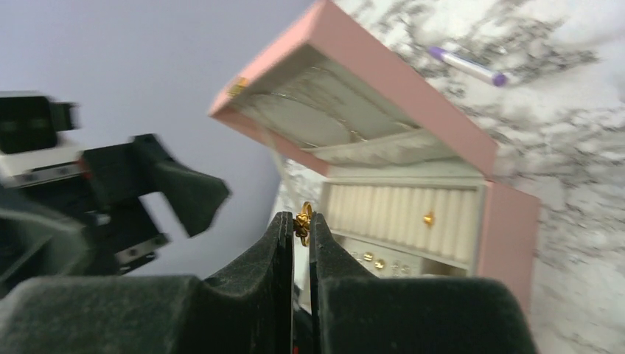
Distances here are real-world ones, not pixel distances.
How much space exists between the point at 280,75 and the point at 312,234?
0.15 metres

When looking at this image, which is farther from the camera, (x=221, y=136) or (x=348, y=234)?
(x=221, y=136)

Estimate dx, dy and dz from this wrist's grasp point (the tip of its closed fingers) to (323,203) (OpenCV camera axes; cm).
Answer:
(1.7, 1.4, 27.3)

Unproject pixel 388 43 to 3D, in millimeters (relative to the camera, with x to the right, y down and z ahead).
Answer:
(118, -217, 509)

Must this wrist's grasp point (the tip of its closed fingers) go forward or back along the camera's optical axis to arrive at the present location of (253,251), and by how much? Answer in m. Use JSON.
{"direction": "back", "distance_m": 0.053}

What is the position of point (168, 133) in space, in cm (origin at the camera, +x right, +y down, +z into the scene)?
(-30.8, -9.5, 67.2)

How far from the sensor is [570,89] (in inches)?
10.76

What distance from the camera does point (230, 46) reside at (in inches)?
27.39

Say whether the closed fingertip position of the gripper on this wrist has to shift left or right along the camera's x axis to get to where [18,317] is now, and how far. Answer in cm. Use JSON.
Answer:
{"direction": "left", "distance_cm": 2.4}

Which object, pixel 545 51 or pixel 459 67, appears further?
pixel 459 67

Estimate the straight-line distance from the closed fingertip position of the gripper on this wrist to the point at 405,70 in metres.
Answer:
0.11

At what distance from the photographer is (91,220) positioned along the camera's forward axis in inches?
9.14

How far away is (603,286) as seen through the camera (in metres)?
0.23

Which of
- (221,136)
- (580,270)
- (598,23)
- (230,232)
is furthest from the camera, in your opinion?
(230,232)

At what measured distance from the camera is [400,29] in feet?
1.61

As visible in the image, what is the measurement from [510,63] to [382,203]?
0.638ft

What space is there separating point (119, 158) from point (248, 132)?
0.14 meters

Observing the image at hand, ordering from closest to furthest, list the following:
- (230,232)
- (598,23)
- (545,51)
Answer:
1. (598,23)
2. (545,51)
3. (230,232)

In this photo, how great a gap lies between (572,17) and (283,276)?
14.00 inches

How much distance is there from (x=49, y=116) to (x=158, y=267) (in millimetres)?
545

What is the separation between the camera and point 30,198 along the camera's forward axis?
221 millimetres

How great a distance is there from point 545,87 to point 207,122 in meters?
0.61

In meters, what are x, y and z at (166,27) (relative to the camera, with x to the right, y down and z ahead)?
(-0.296, -0.304, 0.637)

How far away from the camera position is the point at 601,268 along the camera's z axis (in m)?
0.23

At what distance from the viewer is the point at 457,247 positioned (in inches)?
10.17

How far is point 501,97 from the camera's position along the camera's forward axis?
32.5 centimetres

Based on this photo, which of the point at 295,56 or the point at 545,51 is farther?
the point at 545,51
